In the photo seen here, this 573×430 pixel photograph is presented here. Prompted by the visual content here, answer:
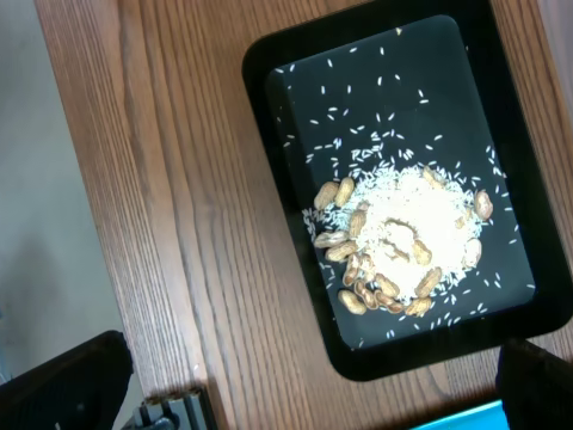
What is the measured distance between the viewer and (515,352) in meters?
0.085

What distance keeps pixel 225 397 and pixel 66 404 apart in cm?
29.7

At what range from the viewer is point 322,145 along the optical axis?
324 mm

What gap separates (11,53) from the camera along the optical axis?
1226 mm

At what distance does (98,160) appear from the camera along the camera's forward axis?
0.355 metres

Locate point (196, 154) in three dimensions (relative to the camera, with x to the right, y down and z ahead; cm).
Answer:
(-7.7, -5.2, 34.1)

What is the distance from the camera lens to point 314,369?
33.3 cm

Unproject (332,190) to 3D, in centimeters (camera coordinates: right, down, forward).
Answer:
(3.8, -2.0, 31.7)

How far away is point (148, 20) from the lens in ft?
1.129

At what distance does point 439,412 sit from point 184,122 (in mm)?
331

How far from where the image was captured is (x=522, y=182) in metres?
0.289

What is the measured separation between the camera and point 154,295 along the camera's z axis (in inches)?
13.82

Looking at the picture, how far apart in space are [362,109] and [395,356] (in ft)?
0.678

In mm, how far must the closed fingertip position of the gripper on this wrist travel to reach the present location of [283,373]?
263

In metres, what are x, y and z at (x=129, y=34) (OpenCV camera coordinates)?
(-0.136, -0.158, 0.347)

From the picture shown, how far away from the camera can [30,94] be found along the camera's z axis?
1220 mm

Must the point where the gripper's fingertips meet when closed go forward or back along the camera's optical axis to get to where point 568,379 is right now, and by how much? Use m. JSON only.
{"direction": "back", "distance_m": 0.027}

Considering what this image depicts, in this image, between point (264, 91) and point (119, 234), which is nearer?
point (264, 91)

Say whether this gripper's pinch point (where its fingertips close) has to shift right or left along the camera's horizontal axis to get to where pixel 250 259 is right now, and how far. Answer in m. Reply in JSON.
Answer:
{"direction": "left", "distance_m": 0.037}

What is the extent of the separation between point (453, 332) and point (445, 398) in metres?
0.058

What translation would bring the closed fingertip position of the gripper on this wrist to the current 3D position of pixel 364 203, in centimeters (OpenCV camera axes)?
(5.9, -4.3, 22.1)

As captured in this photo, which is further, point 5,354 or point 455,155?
point 5,354

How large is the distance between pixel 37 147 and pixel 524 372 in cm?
141.3

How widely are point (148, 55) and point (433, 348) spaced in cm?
34.6

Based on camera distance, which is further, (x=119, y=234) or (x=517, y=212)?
(x=119, y=234)
